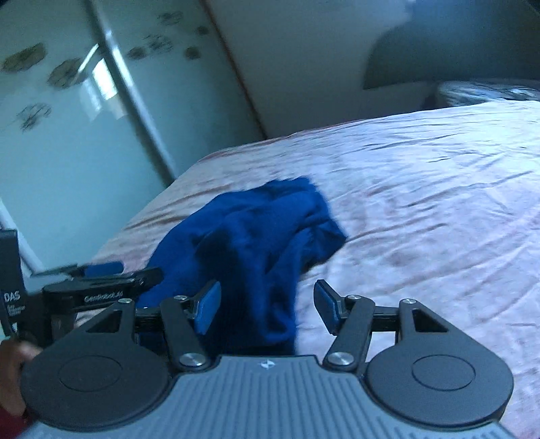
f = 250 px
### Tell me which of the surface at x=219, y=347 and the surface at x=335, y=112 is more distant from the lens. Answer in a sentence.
From the camera's viewpoint, the farther of the surface at x=219, y=347 and the surface at x=335, y=112 is the surface at x=335, y=112.

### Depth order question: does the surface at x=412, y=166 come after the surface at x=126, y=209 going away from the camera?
nope

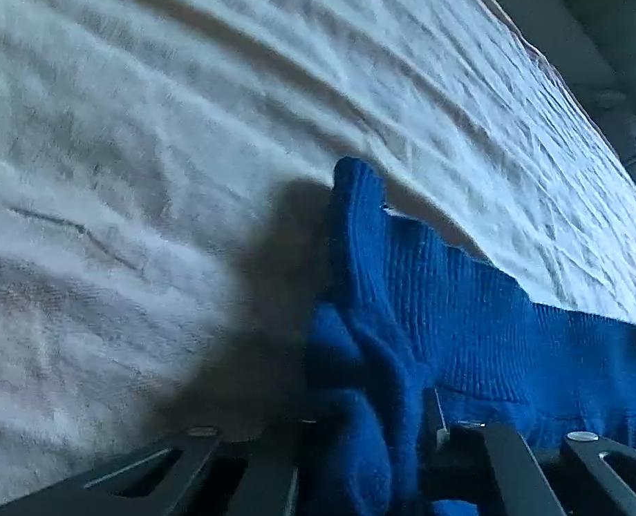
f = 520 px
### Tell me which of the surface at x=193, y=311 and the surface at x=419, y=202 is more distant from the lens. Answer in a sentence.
From the camera's viewpoint, the farther of the surface at x=193, y=311 and the surface at x=419, y=202 is the surface at x=419, y=202.

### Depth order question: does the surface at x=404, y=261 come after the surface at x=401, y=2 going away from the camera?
nope

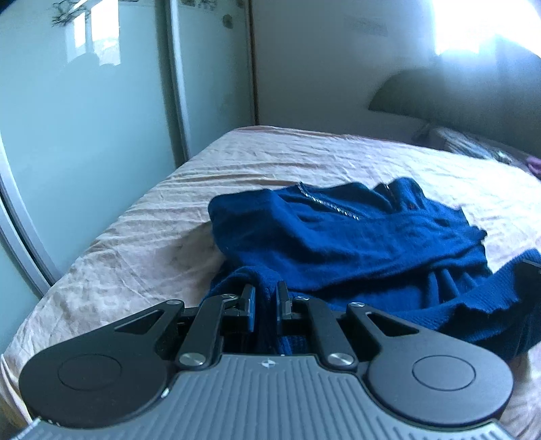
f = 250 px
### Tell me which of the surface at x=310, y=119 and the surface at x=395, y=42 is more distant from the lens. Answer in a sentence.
From the camera's viewpoint, the farther of the surface at x=310, y=119 and the surface at x=395, y=42 is the surface at x=310, y=119.

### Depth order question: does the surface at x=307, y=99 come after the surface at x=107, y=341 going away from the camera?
yep

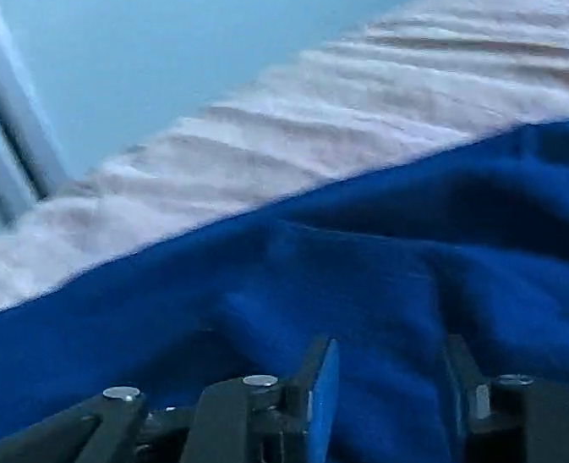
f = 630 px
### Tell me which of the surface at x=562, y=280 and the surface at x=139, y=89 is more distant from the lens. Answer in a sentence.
From the camera's viewpoint, the farther of the surface at x=562, y=280 and the surface at x=139, y=89 is the surface at x=139, y=89.

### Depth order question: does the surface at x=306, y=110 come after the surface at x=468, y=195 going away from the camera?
yep

